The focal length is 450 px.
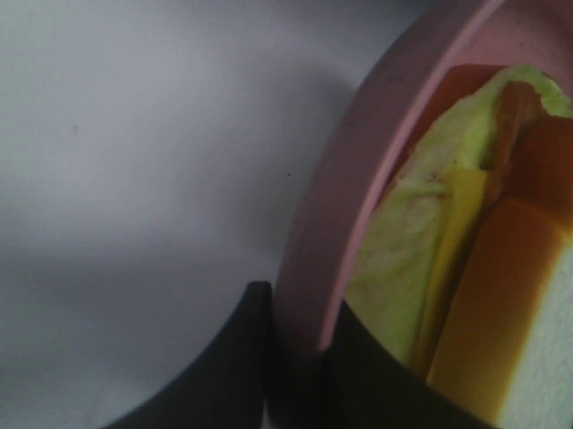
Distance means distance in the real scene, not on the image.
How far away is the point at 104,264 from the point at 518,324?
0.589 ft

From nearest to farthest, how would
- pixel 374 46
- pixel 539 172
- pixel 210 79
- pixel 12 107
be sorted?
pixel 539 172
pixel 12 107
pixel 210 79
pixel 374 46

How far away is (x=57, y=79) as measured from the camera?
182 millimetres

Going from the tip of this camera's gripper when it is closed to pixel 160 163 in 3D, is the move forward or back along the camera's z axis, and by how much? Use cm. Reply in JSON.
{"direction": "forward", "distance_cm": 9.8}

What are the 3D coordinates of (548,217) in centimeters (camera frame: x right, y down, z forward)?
(6.1, 0.5, 10.5)

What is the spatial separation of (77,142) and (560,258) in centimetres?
18.0

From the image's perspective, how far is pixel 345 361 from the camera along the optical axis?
0.257ft

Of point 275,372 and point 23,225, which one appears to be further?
point 23,225

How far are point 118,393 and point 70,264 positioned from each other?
0.268 ft

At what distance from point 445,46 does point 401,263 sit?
0.053 metres

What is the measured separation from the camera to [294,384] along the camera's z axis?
0.083 metres

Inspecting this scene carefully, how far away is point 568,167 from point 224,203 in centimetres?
17.3

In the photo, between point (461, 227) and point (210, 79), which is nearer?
point (461, 227)

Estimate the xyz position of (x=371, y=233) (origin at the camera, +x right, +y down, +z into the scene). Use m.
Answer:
(0.021, 0.009, 0.113)

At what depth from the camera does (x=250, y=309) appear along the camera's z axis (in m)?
0.098

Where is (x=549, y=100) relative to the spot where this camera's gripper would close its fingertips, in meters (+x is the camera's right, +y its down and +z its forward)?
(0.077, -0.060, 0.012)

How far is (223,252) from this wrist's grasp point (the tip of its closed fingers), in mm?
140

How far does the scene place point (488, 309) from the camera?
104mm

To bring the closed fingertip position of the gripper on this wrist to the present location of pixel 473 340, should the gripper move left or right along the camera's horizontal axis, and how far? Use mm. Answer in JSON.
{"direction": "right", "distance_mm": 43}

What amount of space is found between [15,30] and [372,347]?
17.2 centimetres

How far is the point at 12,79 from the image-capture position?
0.173 m

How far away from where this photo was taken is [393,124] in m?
0.080

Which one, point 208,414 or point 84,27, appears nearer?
point 208,414

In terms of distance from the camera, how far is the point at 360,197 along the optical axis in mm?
79

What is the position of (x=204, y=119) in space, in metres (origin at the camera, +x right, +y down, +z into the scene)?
(-0.041, -0.039, 0.226)

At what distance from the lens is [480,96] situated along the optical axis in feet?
0.383

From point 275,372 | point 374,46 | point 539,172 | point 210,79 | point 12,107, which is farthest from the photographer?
point 374,46
